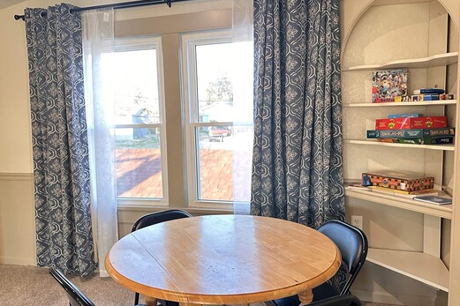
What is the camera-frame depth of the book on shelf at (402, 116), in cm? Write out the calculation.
Opposite edges: (387, 116), (421, 115)
Actual size across the view ≈ 22.1 cm
Apparent size = √((421 - 387)² + (116 - 115)²) = 34 px
Focal length ≈ 380 px
Depth = focal length · actual size / apparent size = 380 · 22.1 / 34 = 247.0 cm
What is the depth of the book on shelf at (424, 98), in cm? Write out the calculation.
Opposite edges: (393, 98), (453, 97)
Actual size across the view ≈ 35.9 cm
Apparent size = √((453 - 393)² + (98 - 97)²) = 60 px
Depth = focal length · actual size / apparent size = 380 · 35.9 / 60 = 227.4 cm
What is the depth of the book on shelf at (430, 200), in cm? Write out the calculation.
Opposite edges: (413, 197), (452, 201)
Actual size across the view ≈ 22.9 cm
Apparent size = √((452 - 413)² + (201 - 197)²) = 39 px
Depth = focal length · actual size / apparent size = 380 · 22.9 / 39 = 223.1 cm
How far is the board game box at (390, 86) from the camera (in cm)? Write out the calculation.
Opposite edges: (371, 86), (408, 86)
Actual size across the view ≈ 24.6 cm
Apparent size = 408 - 371 = 37 px
Depth = focal length · actual size / apparent size = 380 · 24.6 / 37 = 252.6 cm
